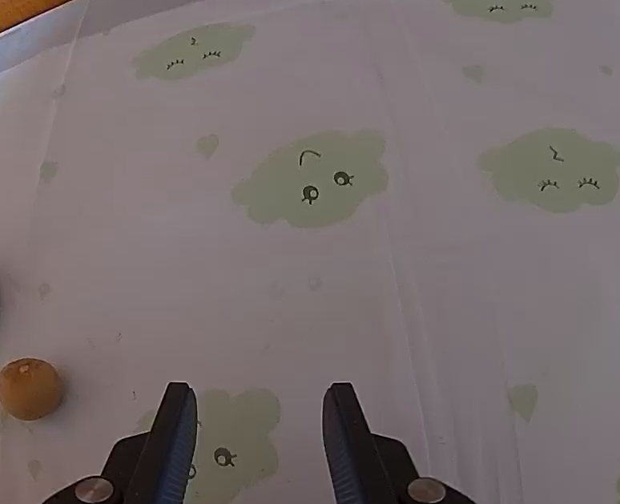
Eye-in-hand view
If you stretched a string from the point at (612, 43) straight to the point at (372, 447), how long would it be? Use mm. 258 mm
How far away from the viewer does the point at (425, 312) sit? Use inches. 6.9 in
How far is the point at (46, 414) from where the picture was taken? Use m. 0.169 m
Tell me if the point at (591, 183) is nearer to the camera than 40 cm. yes
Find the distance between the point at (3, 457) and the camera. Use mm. 168 mm
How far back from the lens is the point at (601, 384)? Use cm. 15.2 cm
